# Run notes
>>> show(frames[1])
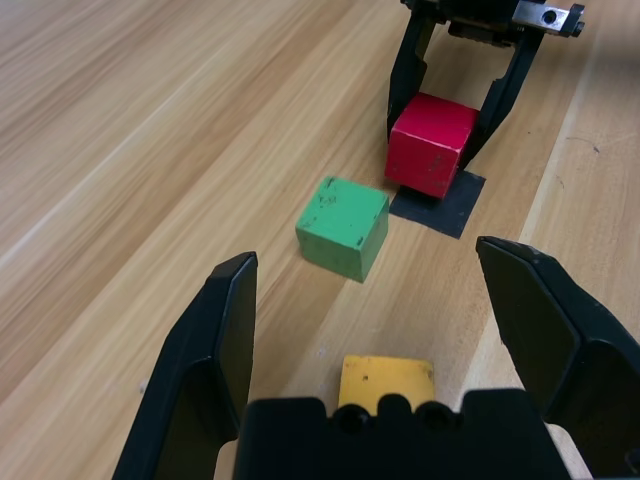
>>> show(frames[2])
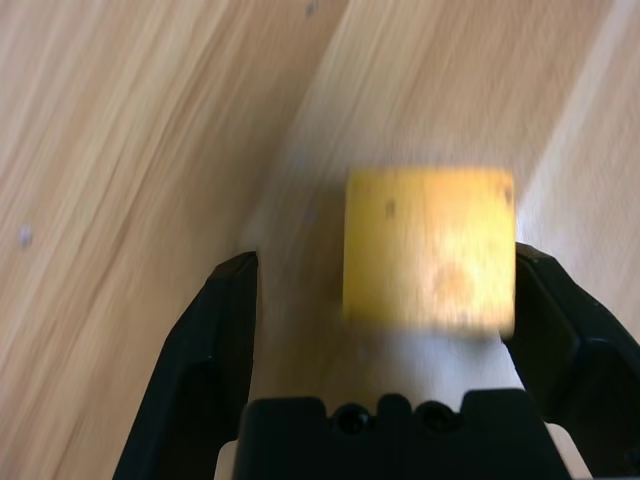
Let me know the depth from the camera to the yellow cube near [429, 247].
Estimated at 8.9 cm.

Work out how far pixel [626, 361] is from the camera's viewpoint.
6.9 cm or so.

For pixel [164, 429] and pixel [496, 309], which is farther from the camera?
Pixel [496, 309].

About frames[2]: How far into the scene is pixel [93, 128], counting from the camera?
The camera is 14.2 cm from pixel [93, 128].

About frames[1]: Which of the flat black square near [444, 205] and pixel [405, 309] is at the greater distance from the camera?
The flat black square near [444, 205] is more distant.

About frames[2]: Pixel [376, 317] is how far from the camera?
9.0 cm.

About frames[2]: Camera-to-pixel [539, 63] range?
Its depth is about 13.2 cm.

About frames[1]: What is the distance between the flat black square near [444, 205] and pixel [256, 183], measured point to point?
roughly 13.2 cm

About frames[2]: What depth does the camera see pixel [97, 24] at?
Around 14.3 cm.

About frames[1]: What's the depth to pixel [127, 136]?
The depth is 32.5 cm.

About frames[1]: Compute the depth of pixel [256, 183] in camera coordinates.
The depth is 28.6 cm.

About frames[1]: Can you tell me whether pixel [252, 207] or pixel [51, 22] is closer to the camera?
Pixel [252, 207] is closer.

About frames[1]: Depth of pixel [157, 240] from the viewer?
Estimated at 26.8 cm.

